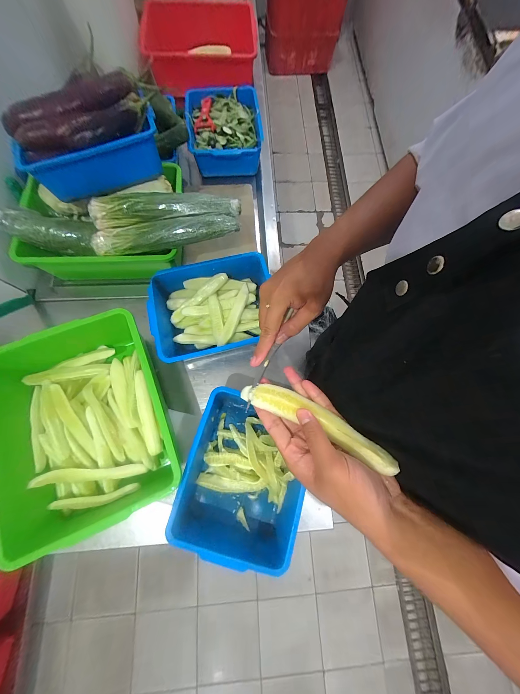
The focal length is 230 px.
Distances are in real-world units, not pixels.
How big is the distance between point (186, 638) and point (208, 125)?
2222 millimetres

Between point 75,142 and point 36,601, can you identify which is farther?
point 36,601

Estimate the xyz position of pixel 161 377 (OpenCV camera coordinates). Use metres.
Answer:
(-0.252, 0.078, 0.590)

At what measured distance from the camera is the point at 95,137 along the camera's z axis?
466 mm

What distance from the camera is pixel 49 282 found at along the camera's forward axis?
0.63m

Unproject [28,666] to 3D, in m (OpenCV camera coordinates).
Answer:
(-1.096, 1.511, 1.094)

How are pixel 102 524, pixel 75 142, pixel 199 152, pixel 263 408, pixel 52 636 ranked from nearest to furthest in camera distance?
pixel 263 408
pixel 102 524
pixel 75 142
pixel 199 152
pixel 52 636

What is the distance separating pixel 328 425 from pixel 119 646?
5.795 feet

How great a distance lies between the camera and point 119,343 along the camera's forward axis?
0.59 m

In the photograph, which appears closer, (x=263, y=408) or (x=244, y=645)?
(x=263, y=408)

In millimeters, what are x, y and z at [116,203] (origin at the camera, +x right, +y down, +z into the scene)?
(-324, -324, 522)

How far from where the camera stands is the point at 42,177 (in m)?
0.48

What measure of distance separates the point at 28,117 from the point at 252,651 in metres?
2.13

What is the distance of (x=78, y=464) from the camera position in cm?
48.3

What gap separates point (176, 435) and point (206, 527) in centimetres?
20.4

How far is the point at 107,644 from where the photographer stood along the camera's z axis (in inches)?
43.47

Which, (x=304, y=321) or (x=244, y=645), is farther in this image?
(x=244, y=645)

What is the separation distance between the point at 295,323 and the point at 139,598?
1.68 m

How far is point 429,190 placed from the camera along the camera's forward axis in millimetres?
231

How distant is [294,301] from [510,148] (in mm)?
204

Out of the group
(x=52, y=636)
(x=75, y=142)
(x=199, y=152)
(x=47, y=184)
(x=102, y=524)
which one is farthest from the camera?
(x=52, y=636)

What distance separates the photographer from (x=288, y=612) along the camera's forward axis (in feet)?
4.05

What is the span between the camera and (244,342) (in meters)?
0.53
